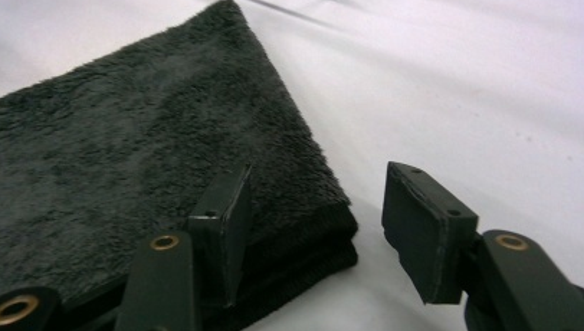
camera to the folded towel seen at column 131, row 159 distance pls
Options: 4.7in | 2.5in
4.7in
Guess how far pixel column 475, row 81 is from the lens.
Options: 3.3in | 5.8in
5.8in
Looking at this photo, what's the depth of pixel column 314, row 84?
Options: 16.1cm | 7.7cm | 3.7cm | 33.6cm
16.1cm
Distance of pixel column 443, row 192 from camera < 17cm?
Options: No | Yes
Yes
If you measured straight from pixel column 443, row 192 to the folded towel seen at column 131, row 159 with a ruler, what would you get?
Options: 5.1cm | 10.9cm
10.9cm
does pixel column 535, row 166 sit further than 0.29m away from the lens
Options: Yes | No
No
